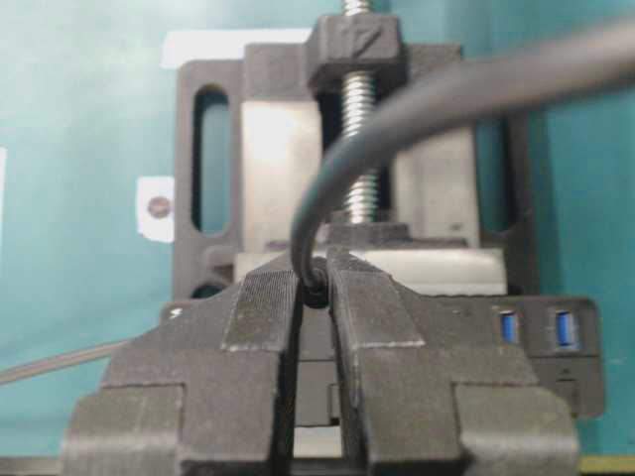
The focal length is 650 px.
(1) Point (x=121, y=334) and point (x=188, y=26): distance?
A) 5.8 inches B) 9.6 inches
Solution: A) 5.8 inches
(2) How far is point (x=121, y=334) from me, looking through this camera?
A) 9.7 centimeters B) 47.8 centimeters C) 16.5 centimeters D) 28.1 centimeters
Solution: D) 28.1 centimeters
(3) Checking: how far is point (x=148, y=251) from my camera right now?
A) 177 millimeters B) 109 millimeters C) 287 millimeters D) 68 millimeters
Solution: C) 287 millimeters
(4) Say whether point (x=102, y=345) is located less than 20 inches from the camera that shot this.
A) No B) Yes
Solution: B) Yes
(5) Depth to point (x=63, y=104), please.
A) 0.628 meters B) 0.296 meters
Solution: B) 0.296 meters
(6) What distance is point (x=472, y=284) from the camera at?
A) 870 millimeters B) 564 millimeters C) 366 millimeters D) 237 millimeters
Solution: D) 237 millimeters
